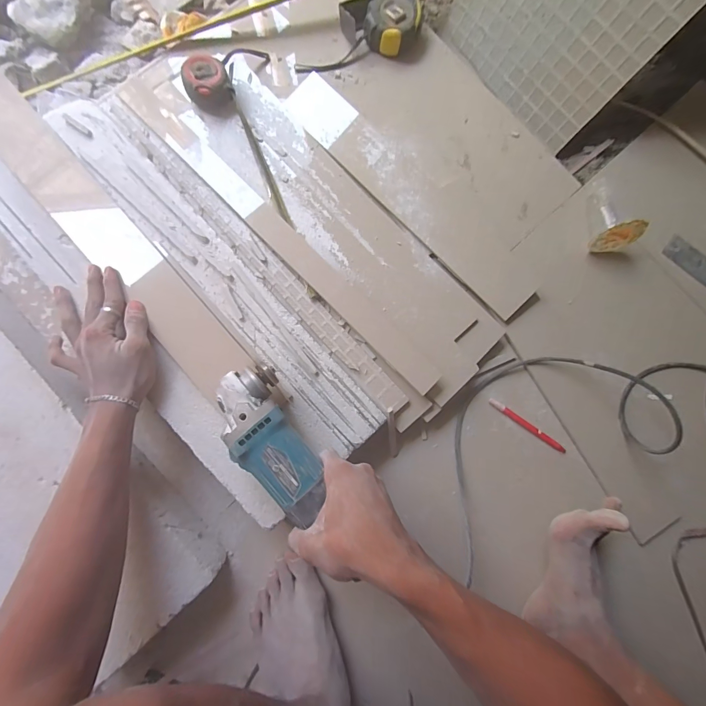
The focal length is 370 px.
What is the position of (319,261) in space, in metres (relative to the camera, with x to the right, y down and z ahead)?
(-0.046, -0.126, 0.504)

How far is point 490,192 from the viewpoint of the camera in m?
0.578

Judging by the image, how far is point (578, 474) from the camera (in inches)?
20.88

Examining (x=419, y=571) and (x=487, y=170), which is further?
(x=487, y=170)

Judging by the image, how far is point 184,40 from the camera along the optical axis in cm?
57.3

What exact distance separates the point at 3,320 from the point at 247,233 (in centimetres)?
32.5

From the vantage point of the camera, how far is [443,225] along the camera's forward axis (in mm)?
544

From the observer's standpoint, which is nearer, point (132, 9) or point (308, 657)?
point (308, 657)

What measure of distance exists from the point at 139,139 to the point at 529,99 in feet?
1.988

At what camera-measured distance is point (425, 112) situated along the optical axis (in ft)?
1.891

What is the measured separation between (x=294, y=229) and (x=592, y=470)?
0.542 metres

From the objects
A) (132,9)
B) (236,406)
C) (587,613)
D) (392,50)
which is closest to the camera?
(236,406)

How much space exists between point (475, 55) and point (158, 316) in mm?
657

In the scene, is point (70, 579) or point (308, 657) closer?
point (70, 579)

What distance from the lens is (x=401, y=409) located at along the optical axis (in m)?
0.491

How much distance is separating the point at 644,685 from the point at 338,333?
48.6 cm

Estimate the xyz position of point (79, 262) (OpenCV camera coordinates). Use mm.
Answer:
(-344, -114, 461)

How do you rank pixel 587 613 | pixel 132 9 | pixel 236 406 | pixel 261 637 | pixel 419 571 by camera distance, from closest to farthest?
pixel 419 571 → pixel 236 406 → pixel 587 613 → pixel 261 637 → pixel 132 9

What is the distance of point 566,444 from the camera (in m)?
0.533

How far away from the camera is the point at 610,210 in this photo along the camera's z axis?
548 millimetres

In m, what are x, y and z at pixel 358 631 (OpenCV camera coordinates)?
(0.007, 0.369, 0.486)

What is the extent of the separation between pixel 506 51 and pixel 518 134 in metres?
0.135

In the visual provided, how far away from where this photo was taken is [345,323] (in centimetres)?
49.4
